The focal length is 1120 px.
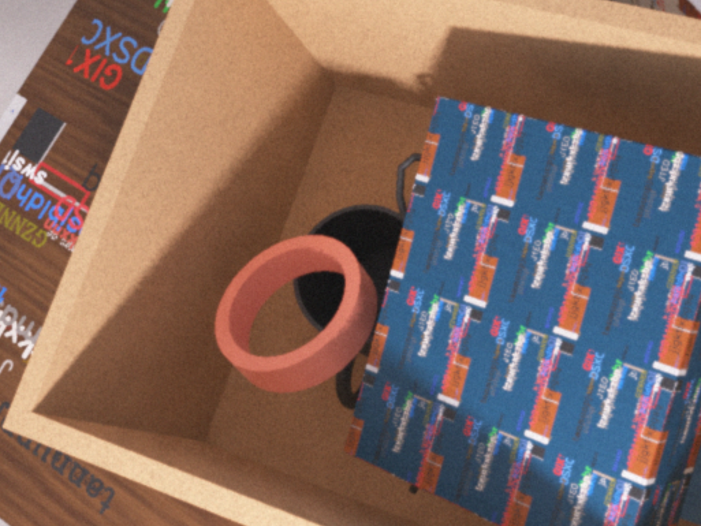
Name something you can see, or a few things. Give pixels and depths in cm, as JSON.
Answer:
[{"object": "box", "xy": [558, 329], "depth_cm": 54.3}]

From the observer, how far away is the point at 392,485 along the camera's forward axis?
747 millimetres

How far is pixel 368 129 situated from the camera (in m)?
0.810

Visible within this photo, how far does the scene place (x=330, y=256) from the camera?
66.3 centimetres

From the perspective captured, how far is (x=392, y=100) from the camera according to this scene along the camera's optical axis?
0.810 m

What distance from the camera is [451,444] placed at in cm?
57.6

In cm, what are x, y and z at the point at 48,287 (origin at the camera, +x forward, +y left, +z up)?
(86.2, 22.9, -1.8)

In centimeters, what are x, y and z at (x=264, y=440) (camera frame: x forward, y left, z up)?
(78.1, 5.9, -12.3)

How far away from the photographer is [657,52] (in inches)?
21.92

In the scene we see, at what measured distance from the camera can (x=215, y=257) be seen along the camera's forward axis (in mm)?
729

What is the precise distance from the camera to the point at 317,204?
809mm
